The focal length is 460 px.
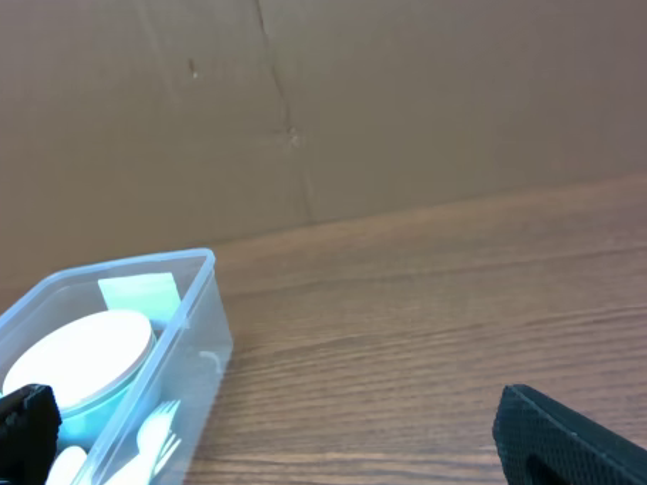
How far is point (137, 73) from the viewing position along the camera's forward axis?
562mm

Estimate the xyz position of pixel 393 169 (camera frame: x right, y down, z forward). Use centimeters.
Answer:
(8.7, -9.3, 60.4)

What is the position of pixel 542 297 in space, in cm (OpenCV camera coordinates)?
(18.3, 4.7, 41.2)

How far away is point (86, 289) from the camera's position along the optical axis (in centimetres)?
42.7

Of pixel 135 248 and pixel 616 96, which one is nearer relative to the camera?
pixel 616 96

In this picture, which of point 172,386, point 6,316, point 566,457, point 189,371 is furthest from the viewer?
point 6,316

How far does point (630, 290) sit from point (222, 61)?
476mm

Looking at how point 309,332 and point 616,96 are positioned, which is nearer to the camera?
point 309,332

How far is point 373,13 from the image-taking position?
519mm

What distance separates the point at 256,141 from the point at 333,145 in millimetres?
100

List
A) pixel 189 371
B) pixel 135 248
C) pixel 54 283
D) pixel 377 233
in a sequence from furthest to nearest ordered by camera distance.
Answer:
pixel 135 248 > pixel 377 233 > pixel 54 283 > pixel 189 371

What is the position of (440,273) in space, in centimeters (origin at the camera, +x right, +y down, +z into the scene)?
(11.5, 3.1, 47.7)

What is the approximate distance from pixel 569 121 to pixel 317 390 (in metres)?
0.434

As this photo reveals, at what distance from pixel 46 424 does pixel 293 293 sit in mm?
414

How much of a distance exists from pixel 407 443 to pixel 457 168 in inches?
15.15

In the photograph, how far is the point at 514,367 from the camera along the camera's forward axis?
34.8 centimetres

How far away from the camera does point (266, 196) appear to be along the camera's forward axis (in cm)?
63.4

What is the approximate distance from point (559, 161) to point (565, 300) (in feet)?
0.823

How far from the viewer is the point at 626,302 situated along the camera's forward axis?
387mm

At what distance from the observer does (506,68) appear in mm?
541

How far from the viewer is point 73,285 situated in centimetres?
42.4

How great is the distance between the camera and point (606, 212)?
0.515m

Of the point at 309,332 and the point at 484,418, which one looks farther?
the point at 309,332
